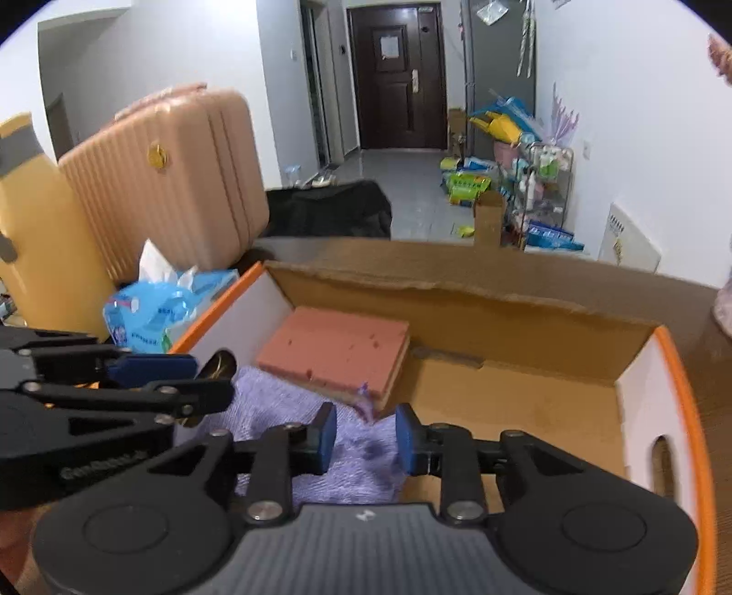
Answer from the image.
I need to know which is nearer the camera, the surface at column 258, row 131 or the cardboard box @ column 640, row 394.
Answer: the cardboard box @ column 640, row 394
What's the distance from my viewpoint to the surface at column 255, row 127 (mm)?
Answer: roughly 2193 mm
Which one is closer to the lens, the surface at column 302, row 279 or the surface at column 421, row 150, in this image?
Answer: the surface at column 302, row 279
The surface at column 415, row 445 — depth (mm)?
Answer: roughly 99 mm
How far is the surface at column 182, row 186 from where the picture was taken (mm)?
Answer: roughly 297 mm
